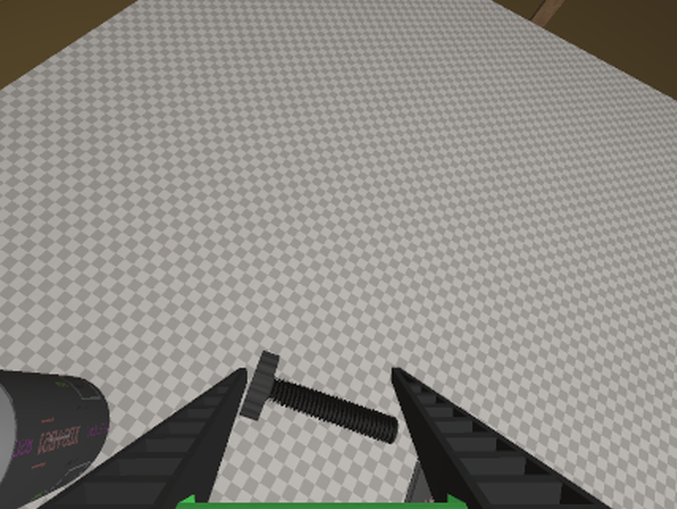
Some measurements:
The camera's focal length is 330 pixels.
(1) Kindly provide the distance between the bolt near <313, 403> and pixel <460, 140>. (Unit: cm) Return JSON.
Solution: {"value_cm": 35.4}
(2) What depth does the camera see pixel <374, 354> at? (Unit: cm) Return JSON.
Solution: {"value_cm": 29.1}
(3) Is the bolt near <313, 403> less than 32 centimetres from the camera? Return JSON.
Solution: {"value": true}
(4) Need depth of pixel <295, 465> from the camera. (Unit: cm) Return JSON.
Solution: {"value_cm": 24.2}
